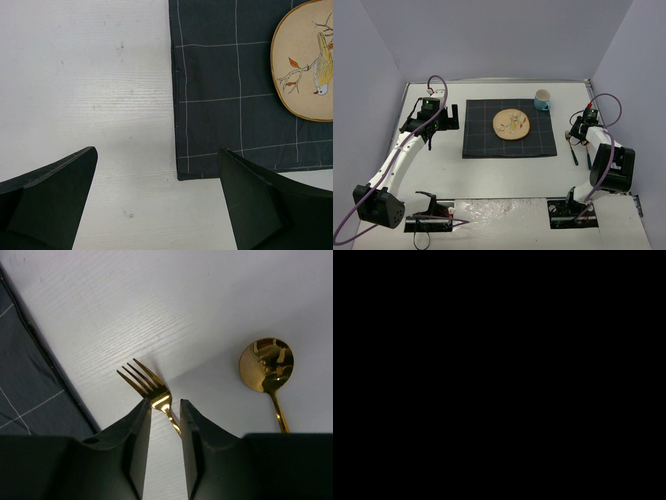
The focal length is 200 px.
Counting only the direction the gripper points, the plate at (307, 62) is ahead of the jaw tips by 22.0 centimeters.
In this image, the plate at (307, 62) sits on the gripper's right.
